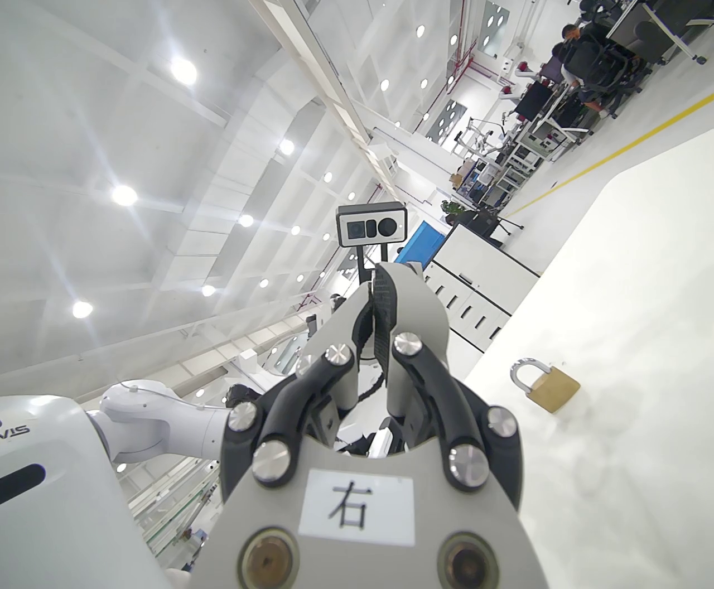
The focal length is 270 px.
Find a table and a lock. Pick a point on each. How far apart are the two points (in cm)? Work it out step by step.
Table: pixel (641, 251), depth ~ 29.2 cm
Lock: pixel (554, 391), depth ~ 27.4 cm
Gap across the image ~ 19.4 cm
Depth gap = 29.2 - 27.4 = 1.8 cm
Straight-line distance = sqrt(gap across the image**2 + depth gap**2) = sqrt(19.4**2 + 1.8**2) = 19.5 cm
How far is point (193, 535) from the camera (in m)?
4.274
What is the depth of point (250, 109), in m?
3.448
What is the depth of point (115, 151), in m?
2.726
